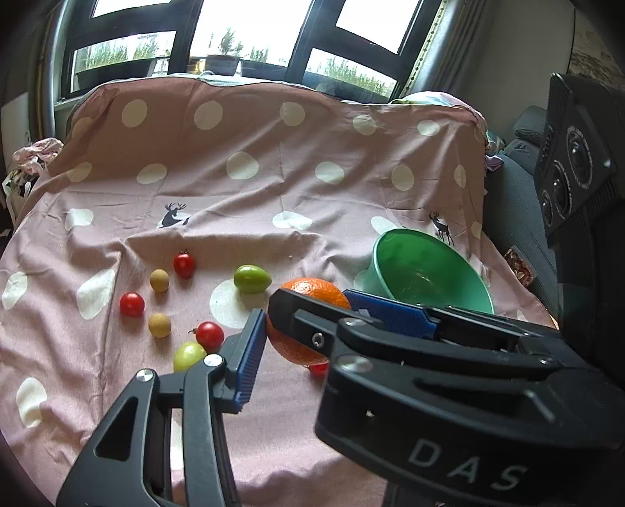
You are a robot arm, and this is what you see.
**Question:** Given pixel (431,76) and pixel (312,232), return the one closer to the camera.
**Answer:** pixel (312,232)

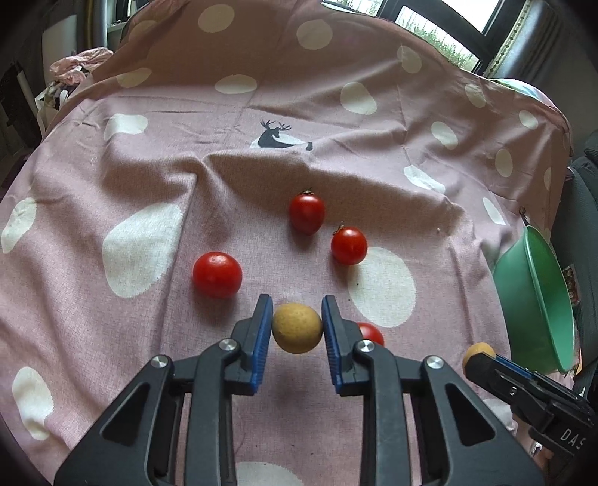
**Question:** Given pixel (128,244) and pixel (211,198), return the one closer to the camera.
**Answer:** pixel (128,244)

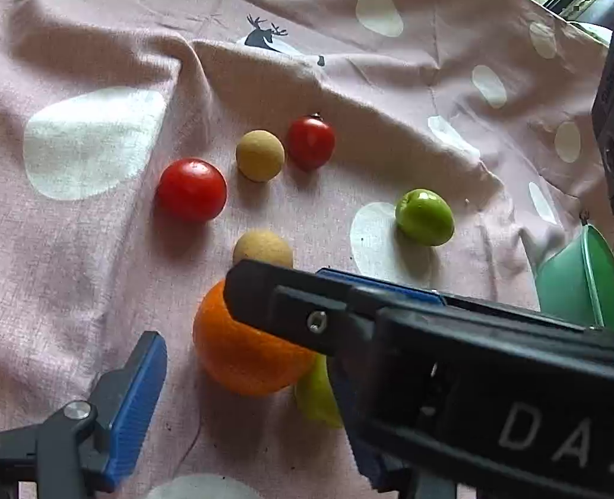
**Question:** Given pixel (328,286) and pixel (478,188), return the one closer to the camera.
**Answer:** pixel (328,286)

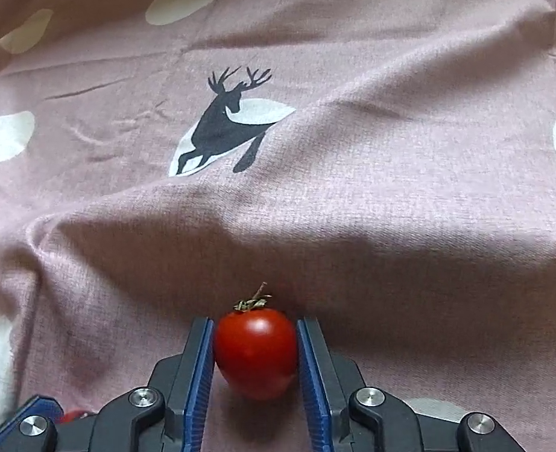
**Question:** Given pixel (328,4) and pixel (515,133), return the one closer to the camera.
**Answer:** pixel (515,133)

